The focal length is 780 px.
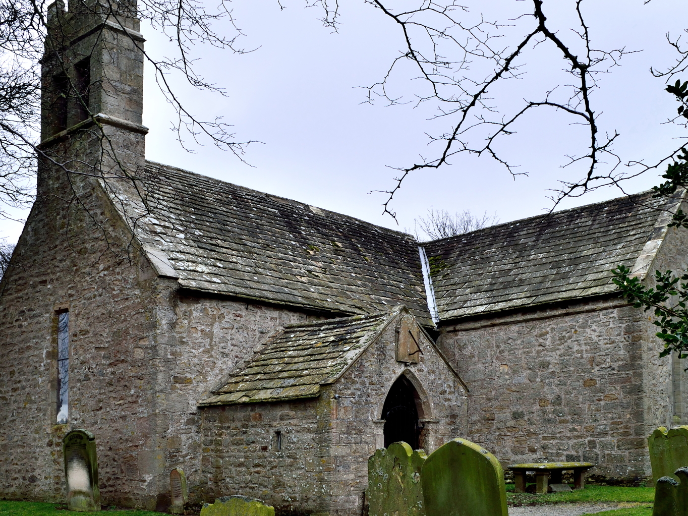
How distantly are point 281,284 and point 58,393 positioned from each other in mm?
5478

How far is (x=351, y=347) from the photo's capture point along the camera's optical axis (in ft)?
44.8

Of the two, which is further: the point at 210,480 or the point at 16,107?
the point at 210,480

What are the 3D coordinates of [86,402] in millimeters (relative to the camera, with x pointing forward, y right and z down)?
(16257, -5376, 3016)

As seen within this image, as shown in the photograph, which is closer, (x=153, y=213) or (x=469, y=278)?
(x=153, y=213)

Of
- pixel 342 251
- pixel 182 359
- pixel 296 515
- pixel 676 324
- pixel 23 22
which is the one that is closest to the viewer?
pixel 676 324

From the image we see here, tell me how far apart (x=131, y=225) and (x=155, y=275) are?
173 cm

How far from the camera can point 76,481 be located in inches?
577

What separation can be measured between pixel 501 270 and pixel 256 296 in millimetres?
7964

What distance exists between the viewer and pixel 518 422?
750 inches

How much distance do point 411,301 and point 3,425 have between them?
10620 millimetres

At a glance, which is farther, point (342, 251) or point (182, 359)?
point (342, 251)

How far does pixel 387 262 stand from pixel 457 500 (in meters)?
15.7

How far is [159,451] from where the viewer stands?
47.5 ft

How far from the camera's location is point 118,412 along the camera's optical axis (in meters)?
15.4

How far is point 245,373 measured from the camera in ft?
50.4

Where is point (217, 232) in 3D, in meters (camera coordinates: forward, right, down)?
(17.98, -2.89, -0.58)

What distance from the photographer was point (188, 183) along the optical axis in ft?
64.5

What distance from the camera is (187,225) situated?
17375 mm

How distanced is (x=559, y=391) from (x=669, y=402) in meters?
2.41

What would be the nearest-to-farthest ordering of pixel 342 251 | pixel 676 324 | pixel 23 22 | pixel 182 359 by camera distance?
pixel 676 324 → pixel 23 22 → pixel 182 359 → pixel 342 251

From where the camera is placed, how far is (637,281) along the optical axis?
547 centimetres

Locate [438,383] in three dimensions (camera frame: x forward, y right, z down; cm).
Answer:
(1518, 185, 245)
